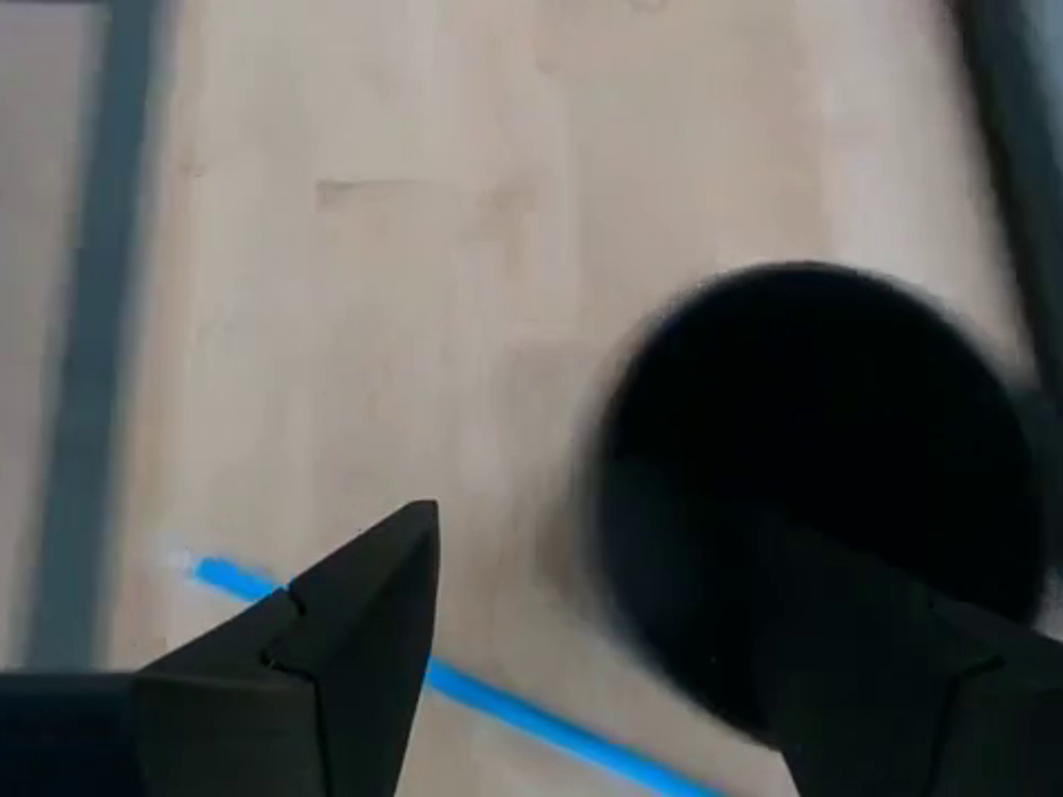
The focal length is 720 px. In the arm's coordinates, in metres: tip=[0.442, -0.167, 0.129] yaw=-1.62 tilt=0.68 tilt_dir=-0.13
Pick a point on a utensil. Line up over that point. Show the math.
Utensil: at (457, 687)
Going straight down, the gripper lands at: (575, 524)
Error right in the image ≈ -0.018 m
Error up in the image ≈ -0.030 m
Image right, in the arm's axes = (cos(yaw), sin(yaw)) = (cos(-1.62), sin(-1.62)) = (-0.049, -0.999)
Image up, in the arm's axes = (-sin(yaw), cos(yaw)) = (0.999, -0.049)
Move = error right × image right + error up × image up = -0.018 × (-0.049, -0.999) + (-0.030) × (0.999, -0.049) = (-0.029, 0.019) m
New position = tip + move = (0.442, -0.167) + (-0.029, 0.019) = (0.413, -0.148) m
Length of the move = √((-0.029)² + 0.019²) = 0.035 m
Already lined up (within 0.02 m)? 0.035 ≥ 0.02, so no
